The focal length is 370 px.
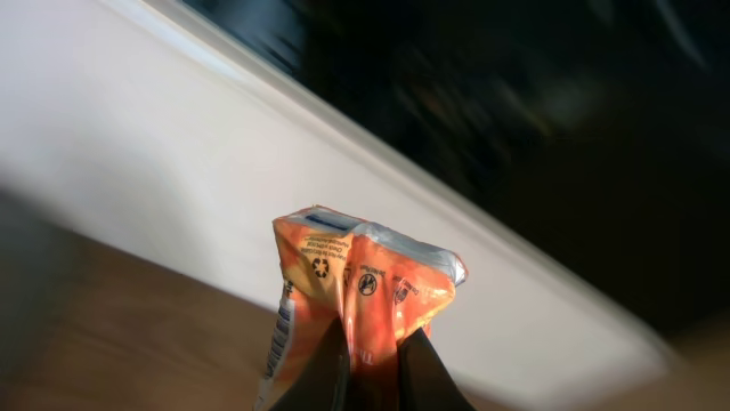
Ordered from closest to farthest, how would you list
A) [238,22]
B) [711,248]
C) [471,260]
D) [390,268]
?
[390,268] < [238,22] < [471,260] < [711,248]

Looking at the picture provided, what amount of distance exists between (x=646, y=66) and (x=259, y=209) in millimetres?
903

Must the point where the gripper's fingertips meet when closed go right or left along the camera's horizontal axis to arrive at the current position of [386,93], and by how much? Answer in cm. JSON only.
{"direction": "right", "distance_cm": 3.9}

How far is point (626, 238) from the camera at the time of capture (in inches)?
39.06

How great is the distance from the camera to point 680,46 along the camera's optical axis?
81.6 cm

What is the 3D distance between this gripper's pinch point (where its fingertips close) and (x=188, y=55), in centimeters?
41.8

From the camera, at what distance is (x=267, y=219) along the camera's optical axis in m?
0.558

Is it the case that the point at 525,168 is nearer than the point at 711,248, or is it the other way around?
the point at 525,168

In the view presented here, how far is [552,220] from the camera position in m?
0.959

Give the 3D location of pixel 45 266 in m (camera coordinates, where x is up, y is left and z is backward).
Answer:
(-0.082, 0.438, -0.498)

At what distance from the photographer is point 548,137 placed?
873mm

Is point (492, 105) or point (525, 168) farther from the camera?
point (525, 168)

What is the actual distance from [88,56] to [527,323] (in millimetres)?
876

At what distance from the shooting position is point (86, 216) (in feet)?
1.732

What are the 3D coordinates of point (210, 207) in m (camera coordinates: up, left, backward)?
(-0.002, 0.227, -0.534)

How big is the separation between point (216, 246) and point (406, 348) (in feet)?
1.868

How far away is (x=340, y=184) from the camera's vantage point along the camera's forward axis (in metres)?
0.527

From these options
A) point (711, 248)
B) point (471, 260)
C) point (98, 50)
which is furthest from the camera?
point (711, 248)

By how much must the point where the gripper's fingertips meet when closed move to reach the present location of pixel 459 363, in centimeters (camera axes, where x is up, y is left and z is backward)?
(-35.4, -22.6, -81.4)

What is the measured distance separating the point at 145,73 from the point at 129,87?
2.7 cm

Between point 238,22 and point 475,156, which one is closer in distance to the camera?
point 238,22

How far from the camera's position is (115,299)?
530mm

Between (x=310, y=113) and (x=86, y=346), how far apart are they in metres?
0.418

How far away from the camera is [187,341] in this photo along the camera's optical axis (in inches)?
21.99

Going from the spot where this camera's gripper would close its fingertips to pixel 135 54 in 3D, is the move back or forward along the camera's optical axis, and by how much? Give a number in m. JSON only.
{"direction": "forward", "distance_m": 0.303}

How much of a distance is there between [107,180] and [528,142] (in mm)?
832

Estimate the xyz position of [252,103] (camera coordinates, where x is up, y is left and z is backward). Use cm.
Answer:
(12.3, 13.8, -44.4)
